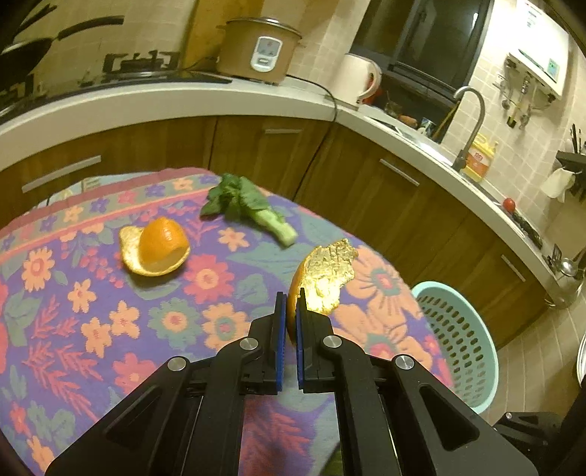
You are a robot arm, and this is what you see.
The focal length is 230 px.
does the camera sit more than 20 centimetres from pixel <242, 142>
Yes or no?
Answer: Yes
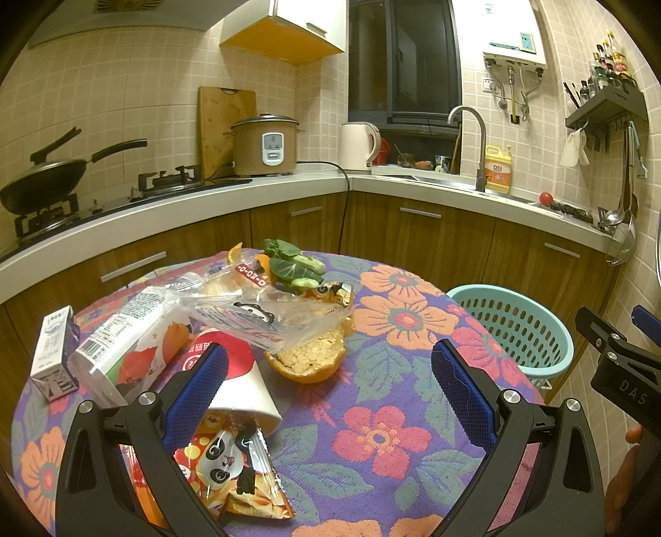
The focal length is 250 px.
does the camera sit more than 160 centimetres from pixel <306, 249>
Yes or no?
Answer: No
